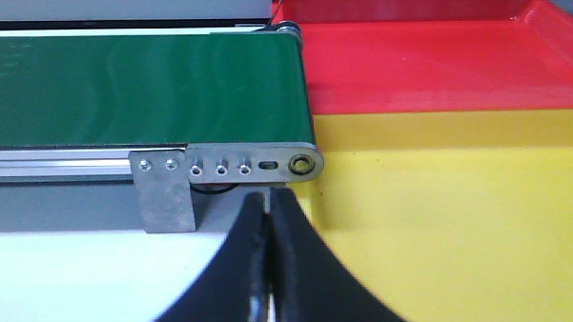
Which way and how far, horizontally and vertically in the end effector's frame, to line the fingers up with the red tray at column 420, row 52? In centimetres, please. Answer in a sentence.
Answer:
To line the gripper up with the red tray at column 420, row 52 in its own frame, it should move 16.4 centimetres to the right and 6.1 centimetres down.
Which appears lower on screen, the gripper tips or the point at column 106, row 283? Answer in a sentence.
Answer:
The point at column 106, row 283 is lower in the picture.
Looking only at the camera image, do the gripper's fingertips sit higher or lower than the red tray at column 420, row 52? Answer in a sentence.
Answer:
In the camera image, the gripper's fingertips appear lower than the red tray at column 420, row 52.
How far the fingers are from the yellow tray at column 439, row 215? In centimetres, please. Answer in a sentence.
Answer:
The separation between the fingertips and the yellow tray at column 439, row 215 measures 23.6 centimetres.
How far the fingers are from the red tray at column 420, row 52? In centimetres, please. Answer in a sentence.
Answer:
The separation between the fingertips and the red tray at column 420, row 52 measures 43.8 centimetres.
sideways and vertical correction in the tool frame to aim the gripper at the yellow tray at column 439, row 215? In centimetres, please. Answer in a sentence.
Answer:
Aligning the claw with the yellow tray at column 439, row 215 in the tool frame takes 11.3 centimetres to the right and 11.4 centimetres down.
